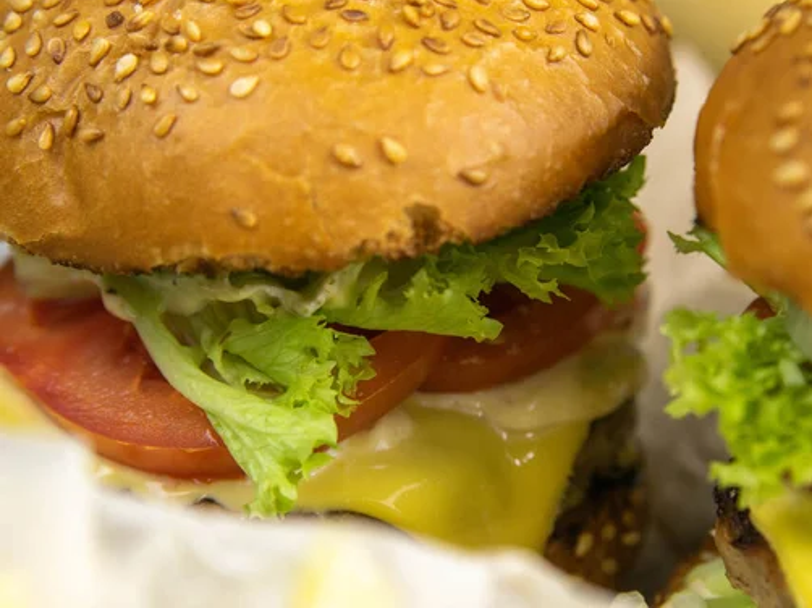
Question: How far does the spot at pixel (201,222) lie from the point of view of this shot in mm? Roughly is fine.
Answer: around 203 mm

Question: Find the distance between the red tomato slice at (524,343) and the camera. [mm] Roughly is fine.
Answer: around 240 mm

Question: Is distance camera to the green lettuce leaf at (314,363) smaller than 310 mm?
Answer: yep

